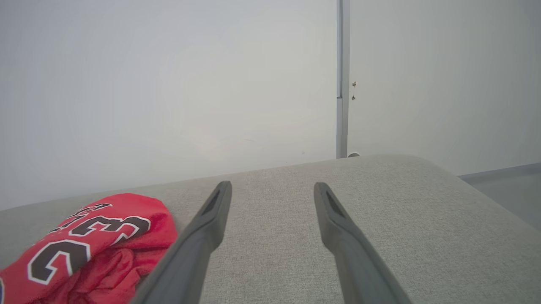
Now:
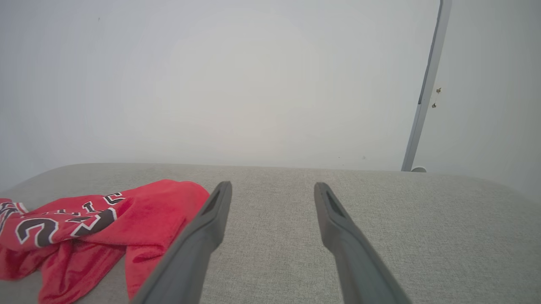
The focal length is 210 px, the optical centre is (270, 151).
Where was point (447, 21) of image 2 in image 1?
[348, 24]
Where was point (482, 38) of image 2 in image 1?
[380, 36]
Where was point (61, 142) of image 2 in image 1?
out of view
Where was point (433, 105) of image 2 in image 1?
[353, 97]
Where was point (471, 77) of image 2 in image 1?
[378, 69]
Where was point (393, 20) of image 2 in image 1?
[302, 28]
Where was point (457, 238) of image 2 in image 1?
[366, 206]
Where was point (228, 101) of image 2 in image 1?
[164, 118]
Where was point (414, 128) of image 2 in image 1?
[339, 119]
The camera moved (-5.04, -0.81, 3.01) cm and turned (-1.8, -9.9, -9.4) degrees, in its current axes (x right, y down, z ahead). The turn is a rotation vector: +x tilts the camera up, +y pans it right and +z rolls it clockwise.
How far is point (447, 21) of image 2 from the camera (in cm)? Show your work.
Same point in image 1: (348, 24)
Lens distortion: too large to triangulate
Depth ≈ 44.5 cm
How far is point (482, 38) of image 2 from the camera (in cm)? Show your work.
Same point in image 1: (380, 36)
Lens distortion: too large to triangulate
Depth ≈ 46.0 cm
